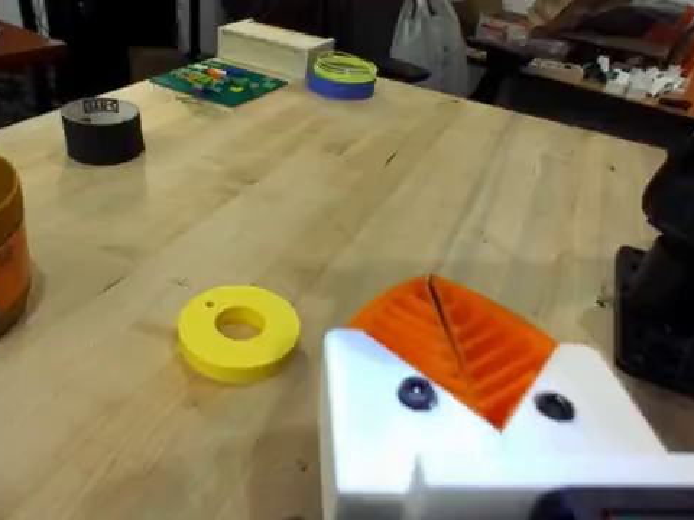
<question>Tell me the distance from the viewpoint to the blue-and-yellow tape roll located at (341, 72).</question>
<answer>I'd say 88.6 cm.</answer>
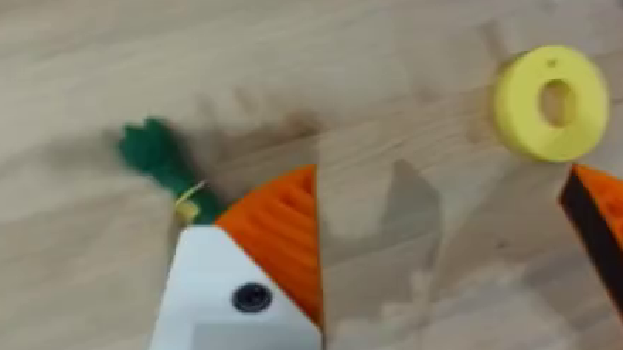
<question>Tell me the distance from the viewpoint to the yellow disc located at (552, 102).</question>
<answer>I'd say 41.4 cm.</answer>
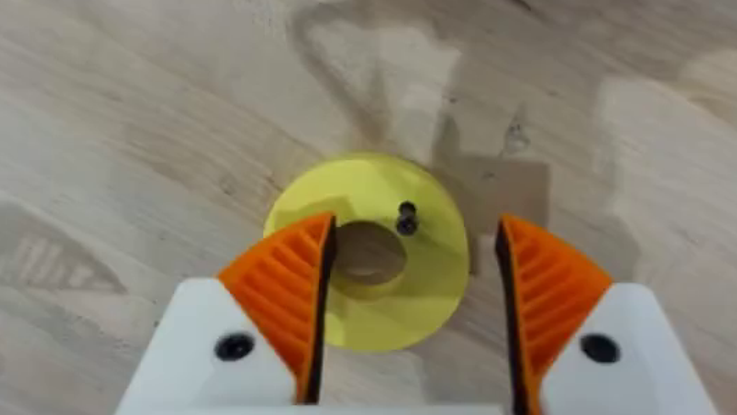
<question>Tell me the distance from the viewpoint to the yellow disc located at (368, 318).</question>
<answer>I'd say 22.9 cm.</answer>
